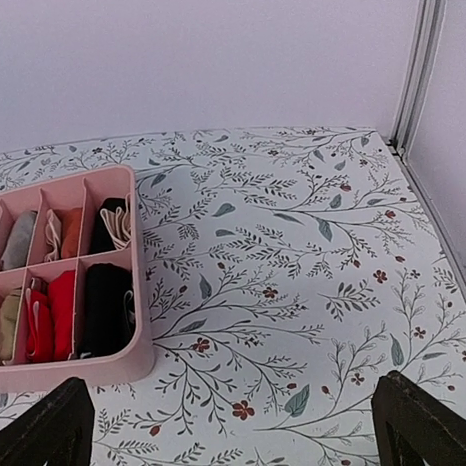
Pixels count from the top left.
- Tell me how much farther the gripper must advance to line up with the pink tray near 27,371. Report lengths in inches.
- 3.4 in
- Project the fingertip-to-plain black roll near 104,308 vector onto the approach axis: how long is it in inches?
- 6.1 in
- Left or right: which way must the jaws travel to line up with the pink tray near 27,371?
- left
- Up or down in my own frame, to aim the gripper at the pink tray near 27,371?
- down
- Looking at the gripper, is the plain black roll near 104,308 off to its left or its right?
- left
